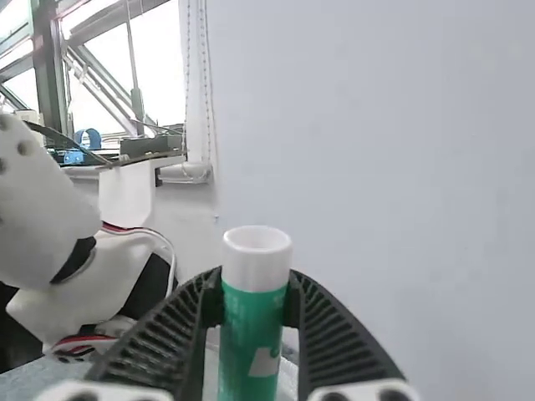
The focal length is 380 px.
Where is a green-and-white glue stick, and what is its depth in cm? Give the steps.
Pixel: (255, 256)
Edges: (224, 312), (281, 315)
Span in pixels = √((281 − 224)² + (315 − 312)²) = 57 px
Physical span ≈ 1.8 cm
Distance from the camera = focal length × physical span ÷ span in pixels = 380 × 1.8 ÷ 57 = 12.0 cm
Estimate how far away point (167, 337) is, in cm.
9.2
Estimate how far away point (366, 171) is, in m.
0.418
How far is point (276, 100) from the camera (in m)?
0.502
